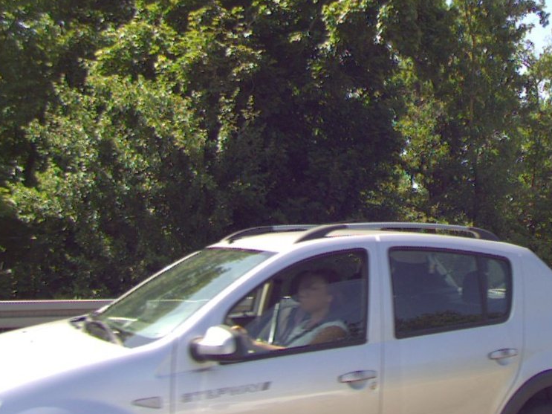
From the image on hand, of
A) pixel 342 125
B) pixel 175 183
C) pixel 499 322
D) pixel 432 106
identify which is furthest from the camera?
pixel 432 106

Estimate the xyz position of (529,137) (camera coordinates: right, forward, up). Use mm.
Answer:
(11021, 30967, 2908)

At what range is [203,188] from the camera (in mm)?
14126

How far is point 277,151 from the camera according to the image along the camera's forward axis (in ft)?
49.2

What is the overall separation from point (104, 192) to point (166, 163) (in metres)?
1.20

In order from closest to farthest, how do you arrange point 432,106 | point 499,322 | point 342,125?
1. point 499,322
2. point 342,125
3. point 432,106

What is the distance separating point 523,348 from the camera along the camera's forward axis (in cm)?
388

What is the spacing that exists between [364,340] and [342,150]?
12.3 meters

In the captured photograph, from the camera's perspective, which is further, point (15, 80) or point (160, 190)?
point (15, 80)

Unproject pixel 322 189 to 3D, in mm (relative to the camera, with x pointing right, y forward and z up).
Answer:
(1044, 15986, 348)

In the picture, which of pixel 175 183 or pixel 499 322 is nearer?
pixel 499 322

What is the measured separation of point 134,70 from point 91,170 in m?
2.20

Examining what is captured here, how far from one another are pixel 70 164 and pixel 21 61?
5.19 meters

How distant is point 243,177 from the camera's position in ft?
44.5

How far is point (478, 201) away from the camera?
17146 mm

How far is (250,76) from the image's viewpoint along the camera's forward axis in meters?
15.0

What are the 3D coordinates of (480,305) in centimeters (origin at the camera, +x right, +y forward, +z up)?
(126, 437, -58)

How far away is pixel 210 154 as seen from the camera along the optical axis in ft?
44.9

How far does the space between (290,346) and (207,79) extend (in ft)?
35.3

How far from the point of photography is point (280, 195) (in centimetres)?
1568

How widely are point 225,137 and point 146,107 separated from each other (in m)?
1.68

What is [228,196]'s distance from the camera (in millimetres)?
13848

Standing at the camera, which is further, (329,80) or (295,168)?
(295,168)
